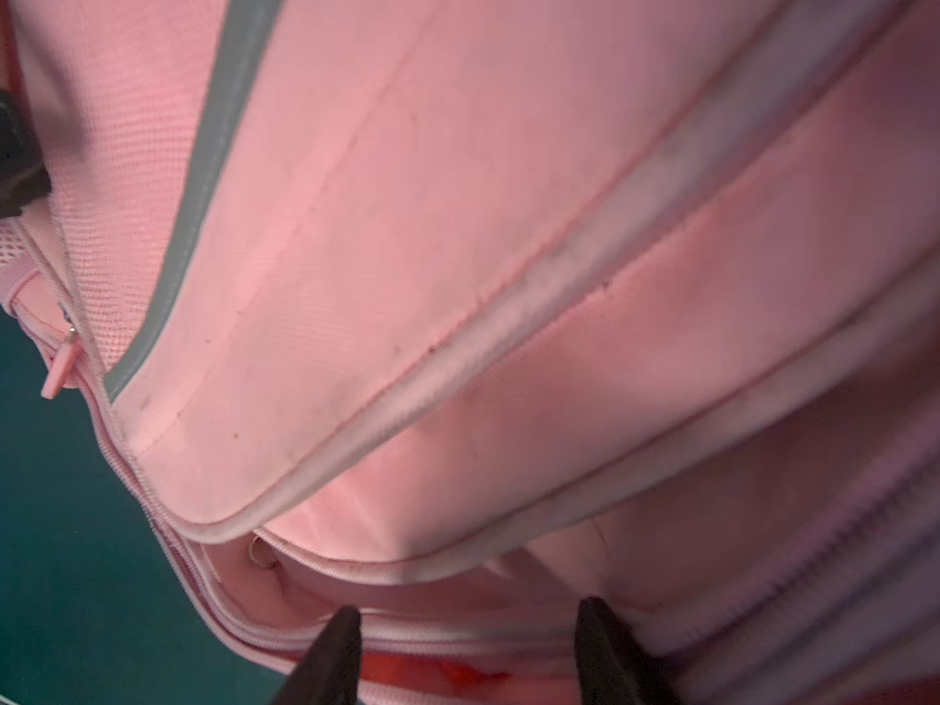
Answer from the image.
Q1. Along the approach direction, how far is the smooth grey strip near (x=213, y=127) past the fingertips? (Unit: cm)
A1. Roughly 2.9 centimeters ahead of the tips.

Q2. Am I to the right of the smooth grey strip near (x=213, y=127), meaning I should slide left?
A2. Yes

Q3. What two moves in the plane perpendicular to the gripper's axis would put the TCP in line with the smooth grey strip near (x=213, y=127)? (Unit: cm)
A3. Go 4.5 centimeters to the left and 9.1 centimeters up.

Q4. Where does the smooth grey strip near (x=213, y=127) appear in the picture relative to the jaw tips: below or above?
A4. The smooth grey strip near (x=213, y=127) appears above the jaw tips in the picture.

